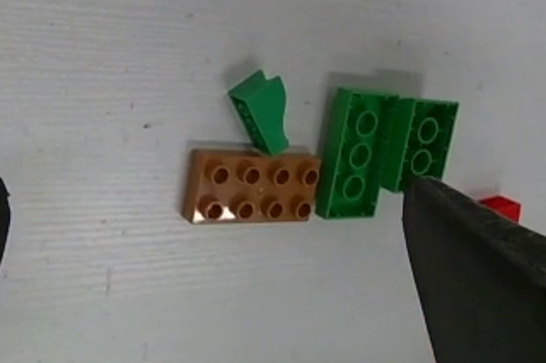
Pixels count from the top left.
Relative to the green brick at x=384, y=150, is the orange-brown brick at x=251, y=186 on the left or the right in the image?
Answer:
left
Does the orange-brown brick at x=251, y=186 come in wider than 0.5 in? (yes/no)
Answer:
yes
